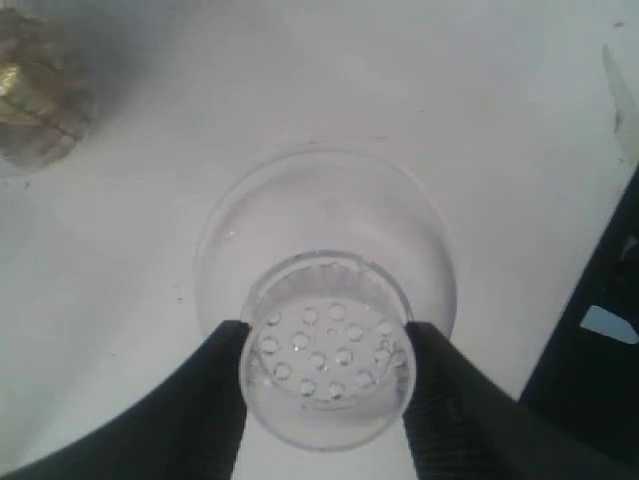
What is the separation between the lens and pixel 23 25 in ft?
0.670

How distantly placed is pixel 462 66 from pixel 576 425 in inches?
8.27

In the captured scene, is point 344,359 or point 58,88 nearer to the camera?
point 344,359

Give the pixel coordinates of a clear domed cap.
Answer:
(324, 301)

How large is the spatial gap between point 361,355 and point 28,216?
224 millimetres

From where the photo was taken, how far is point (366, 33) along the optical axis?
0.280 meters

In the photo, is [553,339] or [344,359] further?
[553,339]

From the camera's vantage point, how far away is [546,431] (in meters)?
0.075

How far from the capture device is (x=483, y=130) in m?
0.285

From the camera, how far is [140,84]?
0.866ft

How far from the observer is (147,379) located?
25.7 cm

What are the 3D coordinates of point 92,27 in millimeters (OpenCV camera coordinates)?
(-119, -101, 263)

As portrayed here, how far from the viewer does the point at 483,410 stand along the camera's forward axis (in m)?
0.080

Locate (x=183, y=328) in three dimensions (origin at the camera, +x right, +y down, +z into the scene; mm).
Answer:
(-71, 58, 260)

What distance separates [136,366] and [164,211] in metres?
0.081

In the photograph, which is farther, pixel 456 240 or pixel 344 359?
pixel 456 240

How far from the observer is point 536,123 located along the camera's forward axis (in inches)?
11.35

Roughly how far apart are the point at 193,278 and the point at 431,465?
215mm
